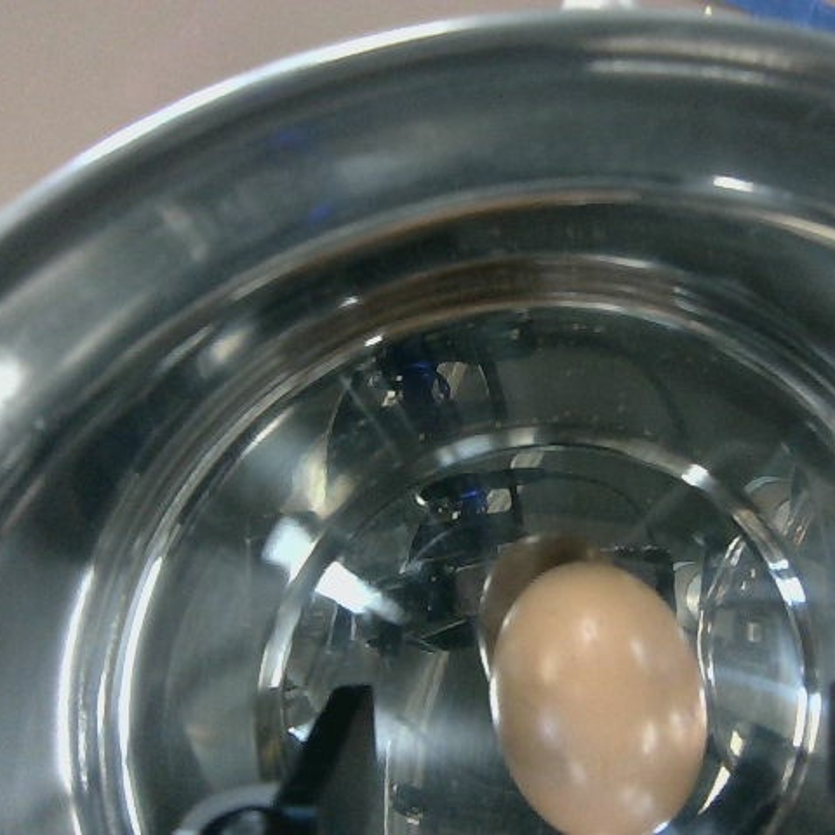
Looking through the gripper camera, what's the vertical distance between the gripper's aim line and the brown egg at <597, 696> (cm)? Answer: Up 0.8 centimetres.
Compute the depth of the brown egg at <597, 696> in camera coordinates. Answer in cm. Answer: 14.8 centimetres.
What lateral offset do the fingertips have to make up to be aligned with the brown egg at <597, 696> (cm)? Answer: Left 0.1 centimetres.
